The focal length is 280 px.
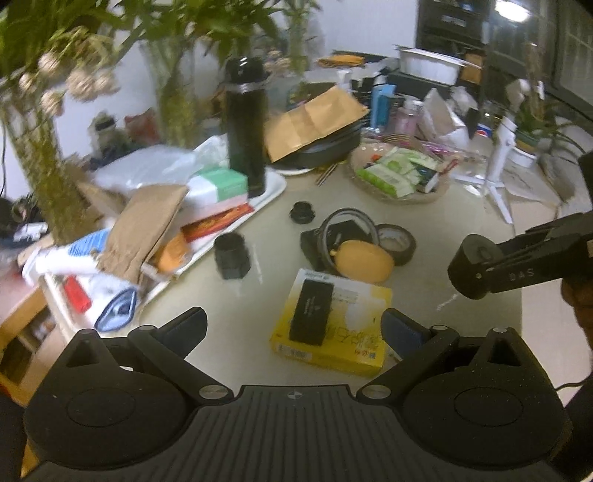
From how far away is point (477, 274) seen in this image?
218mm

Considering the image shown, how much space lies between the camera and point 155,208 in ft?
0.972

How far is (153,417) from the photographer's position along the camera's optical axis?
0.152ft

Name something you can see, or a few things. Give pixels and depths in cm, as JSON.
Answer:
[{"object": "yellow box", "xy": [334, 334], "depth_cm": 25.6}]

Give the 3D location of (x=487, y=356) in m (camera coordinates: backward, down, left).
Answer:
(-0.065, 0.034, -0.060)

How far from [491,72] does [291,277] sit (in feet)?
4.769

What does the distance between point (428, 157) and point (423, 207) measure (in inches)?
6.77

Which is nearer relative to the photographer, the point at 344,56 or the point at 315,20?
the point at 344,56

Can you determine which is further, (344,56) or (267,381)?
(344,56)

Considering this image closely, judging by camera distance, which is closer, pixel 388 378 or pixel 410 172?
pixel 388 378

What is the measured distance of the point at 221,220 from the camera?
0.412m

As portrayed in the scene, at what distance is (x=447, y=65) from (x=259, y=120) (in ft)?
2.343

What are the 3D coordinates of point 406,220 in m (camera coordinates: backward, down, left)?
(-0.444, -0.045, -0.194)

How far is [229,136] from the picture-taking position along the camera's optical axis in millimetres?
413

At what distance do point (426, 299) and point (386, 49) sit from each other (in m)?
1.361

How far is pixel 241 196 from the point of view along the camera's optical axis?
42.9 cm

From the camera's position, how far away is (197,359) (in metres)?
0.260

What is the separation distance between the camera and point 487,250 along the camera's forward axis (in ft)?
0.779
